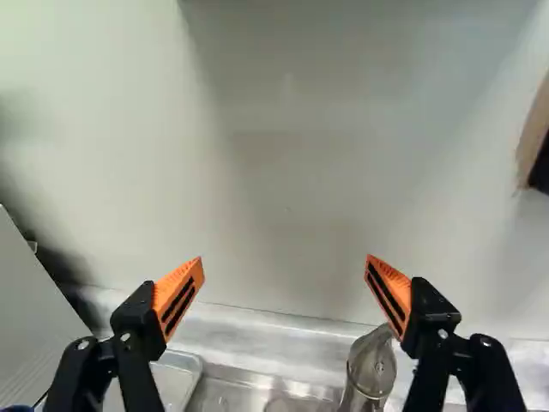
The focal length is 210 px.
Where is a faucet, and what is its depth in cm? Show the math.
Location: (370, 369)
Edge pixels: (347, 364), (396, 373)
Apparent span = √((396 - 347)² + (373 - 364)²) = 50 px
Actual span ≈ 4.7 cm
Distance = focal length · actual span / apparent span = 210 · 4.7 / 50 = 19.7 cm
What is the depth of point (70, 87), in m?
0.242
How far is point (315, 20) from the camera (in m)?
0.175
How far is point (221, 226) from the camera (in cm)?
29.6
